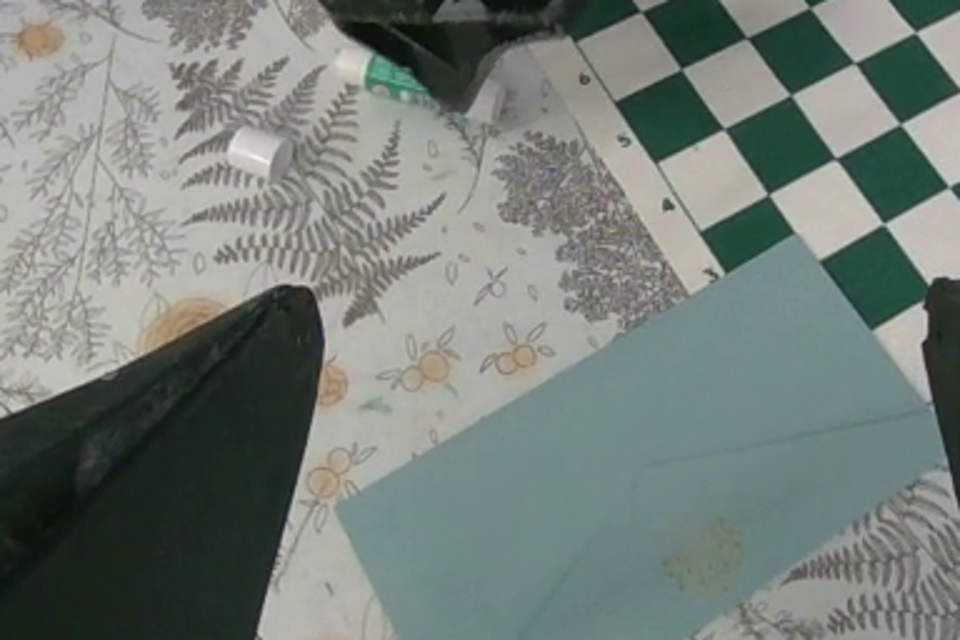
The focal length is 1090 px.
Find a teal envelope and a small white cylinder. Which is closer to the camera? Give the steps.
Teal envelope: at (581, 526), depth ≈ 41.1 cm
Small white cylinder: at (258, 151), depth ≈ 45.7 cm
Comparison: 41.1 < 45.7
Closer: teal envelope
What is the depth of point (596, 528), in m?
0.41
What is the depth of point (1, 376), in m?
0.43
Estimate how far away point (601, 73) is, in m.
0.51
